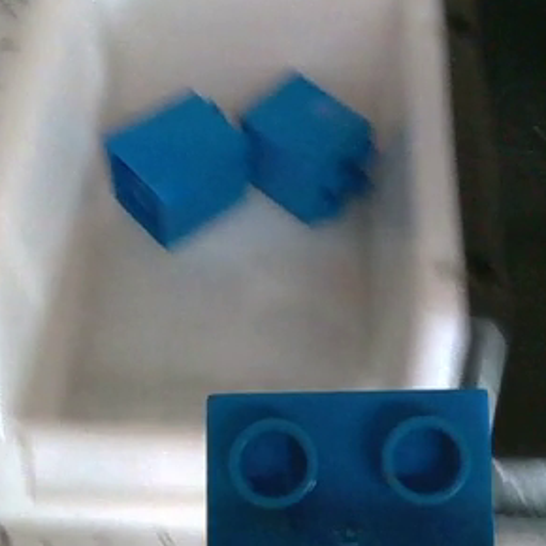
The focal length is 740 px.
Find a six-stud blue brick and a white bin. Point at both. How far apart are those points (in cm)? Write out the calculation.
Six-stud blue brick: pixel (309, 142), depth ≈ 25.5 cm
White bin: pixel (96, 337), depth ≈ 24.6 cm
Offset in the image plane ≈ 9.9 cm
Depth offset = 25.5 − 24.6 = 0.9 cm
Straight-line distance = √(offset in the image plane² + depth offset²) = √(9.9² + 0.9²) = 9.9 cm
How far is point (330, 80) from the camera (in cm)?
26.9
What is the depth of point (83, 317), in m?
0.248
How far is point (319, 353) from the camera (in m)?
0.255
